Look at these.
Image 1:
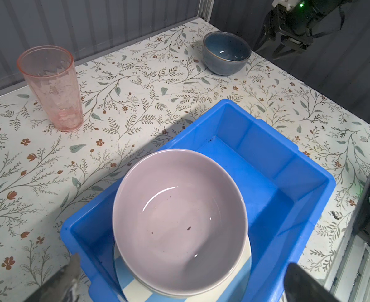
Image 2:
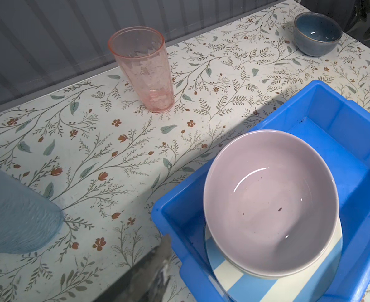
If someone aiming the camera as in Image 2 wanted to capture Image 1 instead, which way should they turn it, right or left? right
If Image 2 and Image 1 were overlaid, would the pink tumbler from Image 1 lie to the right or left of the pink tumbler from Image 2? left
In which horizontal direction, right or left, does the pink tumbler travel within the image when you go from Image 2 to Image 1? left
